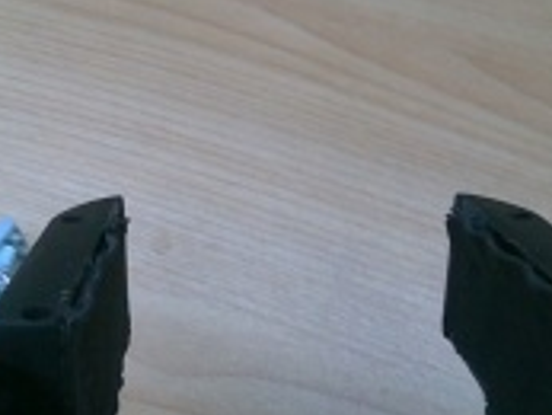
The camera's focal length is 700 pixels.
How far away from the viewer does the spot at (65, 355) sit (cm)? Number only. 6.8
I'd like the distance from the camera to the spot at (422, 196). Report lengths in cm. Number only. 17.8
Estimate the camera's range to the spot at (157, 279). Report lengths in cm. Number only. 16.2
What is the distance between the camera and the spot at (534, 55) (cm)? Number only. 20.4
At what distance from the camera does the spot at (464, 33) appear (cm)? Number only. 20.8
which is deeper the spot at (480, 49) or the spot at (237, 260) spot at (480, 49)
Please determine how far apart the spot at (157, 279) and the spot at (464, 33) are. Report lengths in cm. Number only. 11.7
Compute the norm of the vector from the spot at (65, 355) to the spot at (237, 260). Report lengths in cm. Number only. 9.9
